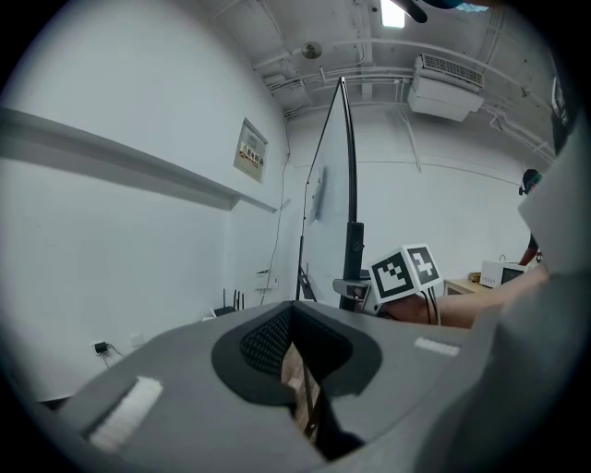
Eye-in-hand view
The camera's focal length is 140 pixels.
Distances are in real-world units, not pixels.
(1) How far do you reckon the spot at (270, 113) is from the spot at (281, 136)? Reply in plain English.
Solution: The distance is about 37 cm.
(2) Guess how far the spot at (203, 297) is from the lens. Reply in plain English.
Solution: It's roughly 102 cm from the lens.
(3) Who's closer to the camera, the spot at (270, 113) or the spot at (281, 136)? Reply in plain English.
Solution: The spot at (270, 113), I think.
